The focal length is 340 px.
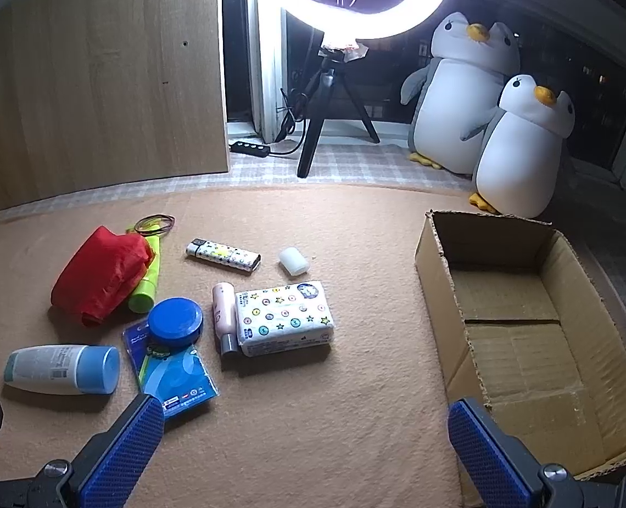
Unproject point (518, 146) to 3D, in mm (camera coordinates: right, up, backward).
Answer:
(255, 144, -357)

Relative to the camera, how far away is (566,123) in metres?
0.316

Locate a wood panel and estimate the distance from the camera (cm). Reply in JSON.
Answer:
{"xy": [94, 62], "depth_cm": 37.7}

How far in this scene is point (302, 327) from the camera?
10.06 inches

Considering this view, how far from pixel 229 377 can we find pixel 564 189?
675 millimetres

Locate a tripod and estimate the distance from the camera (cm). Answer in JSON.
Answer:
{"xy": [314, 131], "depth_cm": 46.6}

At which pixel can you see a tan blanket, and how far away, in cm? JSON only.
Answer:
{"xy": [303, 468], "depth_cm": 19.9}

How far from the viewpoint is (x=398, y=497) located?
18.2 centimetres

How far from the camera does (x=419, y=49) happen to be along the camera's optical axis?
501 millimetres

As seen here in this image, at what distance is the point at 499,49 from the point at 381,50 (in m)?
0.213

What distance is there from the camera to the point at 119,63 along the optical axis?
38.6 cm

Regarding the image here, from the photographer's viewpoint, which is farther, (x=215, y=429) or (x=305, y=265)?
(x=305, y=265)

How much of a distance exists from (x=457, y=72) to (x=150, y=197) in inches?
19.06

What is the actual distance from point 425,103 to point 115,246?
477 millimetres

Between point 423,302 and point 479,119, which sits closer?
point 423,302

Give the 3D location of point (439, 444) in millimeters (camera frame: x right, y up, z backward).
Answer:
(96, -138, -210)

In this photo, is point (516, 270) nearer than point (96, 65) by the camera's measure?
Yes

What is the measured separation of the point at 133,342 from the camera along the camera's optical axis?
0.870ft

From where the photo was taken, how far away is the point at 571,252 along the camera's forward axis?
28.5 centimetres

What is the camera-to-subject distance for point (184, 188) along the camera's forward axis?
18.35 inches
